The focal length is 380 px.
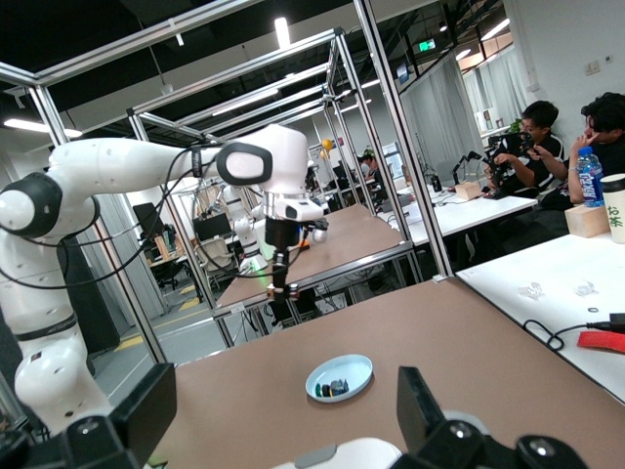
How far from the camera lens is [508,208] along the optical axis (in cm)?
215.0

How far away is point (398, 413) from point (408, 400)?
0.02 meters

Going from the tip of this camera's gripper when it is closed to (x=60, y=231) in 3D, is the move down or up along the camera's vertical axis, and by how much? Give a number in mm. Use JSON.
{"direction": "up", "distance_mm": 69}

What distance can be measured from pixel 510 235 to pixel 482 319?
1.44 meters

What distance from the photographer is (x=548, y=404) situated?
68.3cm

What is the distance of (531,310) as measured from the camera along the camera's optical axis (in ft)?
3.28

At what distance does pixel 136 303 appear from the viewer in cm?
144.9

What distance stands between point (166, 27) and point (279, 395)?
130.4cm

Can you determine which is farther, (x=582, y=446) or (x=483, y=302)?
(x=483, y=302)

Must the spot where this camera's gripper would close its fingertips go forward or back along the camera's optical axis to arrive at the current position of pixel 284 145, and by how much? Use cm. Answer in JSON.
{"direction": "forward", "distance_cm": 59.7}

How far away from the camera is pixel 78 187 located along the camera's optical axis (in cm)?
70.9

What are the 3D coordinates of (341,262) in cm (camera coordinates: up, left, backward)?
(-14.8, -14.8, -213.4)

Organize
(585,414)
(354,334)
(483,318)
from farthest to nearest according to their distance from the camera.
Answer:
(354,334)
(483,318)
(585,414)

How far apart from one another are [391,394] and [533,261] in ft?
2.50

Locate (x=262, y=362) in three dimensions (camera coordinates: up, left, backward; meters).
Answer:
(-0.419, 0.175, -1.255)

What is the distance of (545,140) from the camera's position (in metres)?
2.84

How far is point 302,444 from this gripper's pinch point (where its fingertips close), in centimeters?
74.9

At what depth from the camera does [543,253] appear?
1.31 m

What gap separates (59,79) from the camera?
4.504 ft

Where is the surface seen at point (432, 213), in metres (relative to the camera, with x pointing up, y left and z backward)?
(0.083, -0.432, -1.393)

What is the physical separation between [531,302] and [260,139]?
85.0 centimetres

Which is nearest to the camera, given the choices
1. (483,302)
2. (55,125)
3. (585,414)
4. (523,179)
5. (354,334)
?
(585,414)

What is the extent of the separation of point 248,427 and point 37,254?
0.61 meters

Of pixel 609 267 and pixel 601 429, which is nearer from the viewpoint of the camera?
pixel 601 429

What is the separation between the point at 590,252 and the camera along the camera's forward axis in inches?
47.21

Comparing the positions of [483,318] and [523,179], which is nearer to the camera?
[483,318]

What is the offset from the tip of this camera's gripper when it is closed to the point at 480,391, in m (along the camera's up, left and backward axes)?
(-0.261, -0.354, -0.611)
